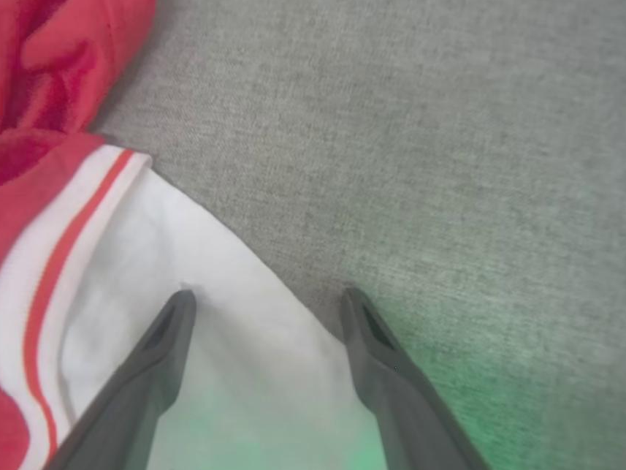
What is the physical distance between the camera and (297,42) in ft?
0.395

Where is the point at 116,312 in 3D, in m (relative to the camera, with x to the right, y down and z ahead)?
(-0.056, 0.022, 0.095)

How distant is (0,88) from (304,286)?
0.103 meters

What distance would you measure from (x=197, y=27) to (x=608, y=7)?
0.449 ft

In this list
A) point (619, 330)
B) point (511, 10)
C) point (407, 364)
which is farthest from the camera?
point (511, 10)

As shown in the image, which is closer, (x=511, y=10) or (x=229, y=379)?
(x=229, y=379)

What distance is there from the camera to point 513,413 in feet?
0.320

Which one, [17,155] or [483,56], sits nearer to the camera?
[17,155]

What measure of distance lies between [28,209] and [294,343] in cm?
8.0

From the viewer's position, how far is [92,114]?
103mm

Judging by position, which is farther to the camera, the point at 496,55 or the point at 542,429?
the point at 496,55

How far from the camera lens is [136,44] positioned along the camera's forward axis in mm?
108

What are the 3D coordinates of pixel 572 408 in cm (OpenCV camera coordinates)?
(6.5, 4.4, 9.7)

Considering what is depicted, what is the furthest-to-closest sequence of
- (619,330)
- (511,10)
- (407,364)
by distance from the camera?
(511,10) > (619,330) > (407,364)

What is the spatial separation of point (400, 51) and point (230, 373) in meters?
0.112

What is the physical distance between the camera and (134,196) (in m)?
0.101

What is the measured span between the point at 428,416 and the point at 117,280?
84 mm

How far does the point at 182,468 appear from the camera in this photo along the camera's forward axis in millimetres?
92

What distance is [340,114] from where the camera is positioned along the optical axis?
0.114 meters

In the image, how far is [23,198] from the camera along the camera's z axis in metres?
0.084

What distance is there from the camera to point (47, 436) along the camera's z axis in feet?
0.285

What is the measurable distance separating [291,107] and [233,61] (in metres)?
0.027

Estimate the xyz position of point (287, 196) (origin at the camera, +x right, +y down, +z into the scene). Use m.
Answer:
(-0.008, -0.012, 0.108)
